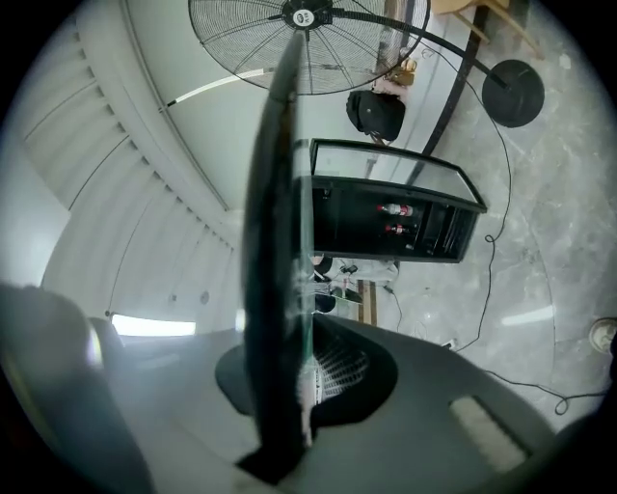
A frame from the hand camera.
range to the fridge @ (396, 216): 0.84 m
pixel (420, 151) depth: 0.97 m
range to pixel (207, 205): 1.86 m
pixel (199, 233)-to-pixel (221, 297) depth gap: 0.57 m
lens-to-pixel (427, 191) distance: 0.52 m
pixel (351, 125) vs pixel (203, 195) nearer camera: pixel (351, 125)
